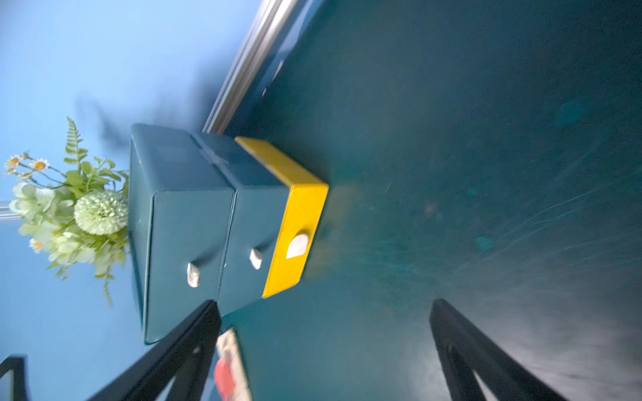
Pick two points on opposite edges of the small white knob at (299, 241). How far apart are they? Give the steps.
Actual span ≈ 3.8 cm
Opposite edges: (295, 257), (302, 233)
Span in the image = √((302 − 295)² + (257 − 233)²) = 25 px
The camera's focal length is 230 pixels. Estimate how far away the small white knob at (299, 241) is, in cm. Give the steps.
Distance = focal length × actual span / span in the image = 230 × 3.8 / 25 = 35.0 cm
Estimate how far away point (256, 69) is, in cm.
43.1
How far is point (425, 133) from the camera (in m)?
0.243
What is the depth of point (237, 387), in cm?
60.1
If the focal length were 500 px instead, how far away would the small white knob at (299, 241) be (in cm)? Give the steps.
Distance = focal length × actual span / span in the image = 500 × 3.8 / 25 = 76.0 cm
